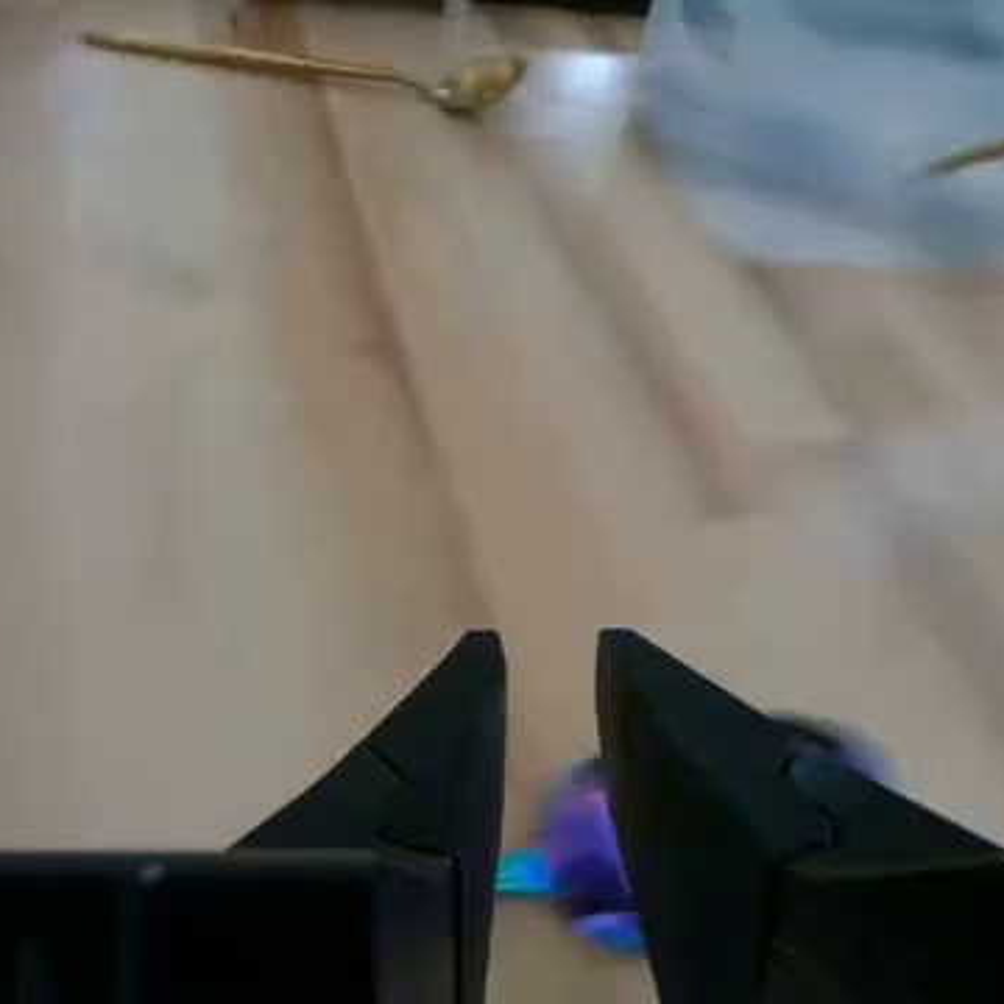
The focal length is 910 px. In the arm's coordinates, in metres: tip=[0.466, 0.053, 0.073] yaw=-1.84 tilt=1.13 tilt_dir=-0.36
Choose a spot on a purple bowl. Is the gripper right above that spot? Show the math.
Purple bowl: at (587, 832)
Where the gripper would land: (451, 904)
Error right in the image ≈ 0.024 m
Error up in the image ≈ 0.011 m
Image right, in the arm's axes = (cos(yaw), sin(yaw)) = (cos(-1.84), sin(-1.84)) = (-0.266, -0.964)
Image up, in the arm's axes = (-sin(yaw), cos(yaw)) = (0.964, -0.266)
Move = error right * image right + error up * image up = 0.024 * (-0.266, -0.964) + 0.011 * (0.964, -0.266) = (0.004, -0.026) m
New position = tip + move = (0.466, 0.053) + (0.004, -0.026) = (0.470, 0.027) m
Distance to move = sqrt(0.004^2 + (-0.026)^2) = 0.026 m
Lined up (within 0.02 m)? 0.026 >= 0.02, so no
